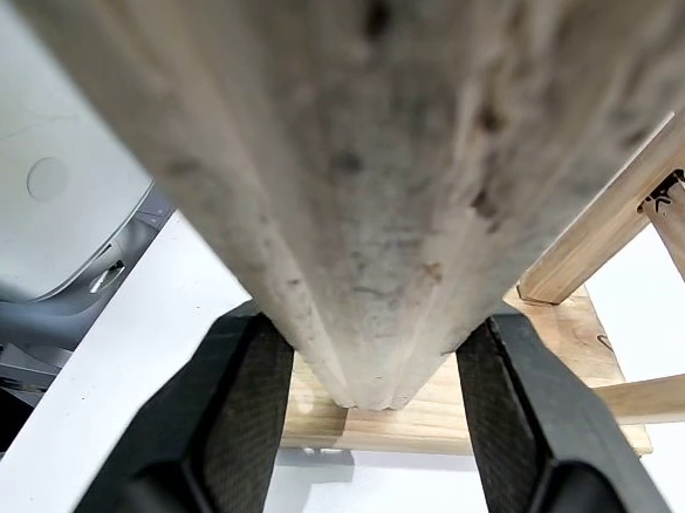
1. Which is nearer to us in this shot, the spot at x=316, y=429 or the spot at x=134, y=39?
the spot at x=134, y=39
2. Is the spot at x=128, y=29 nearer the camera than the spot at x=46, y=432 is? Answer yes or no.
yes
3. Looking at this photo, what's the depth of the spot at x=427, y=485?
0.193 meters
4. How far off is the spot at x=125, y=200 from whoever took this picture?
0.238 meters
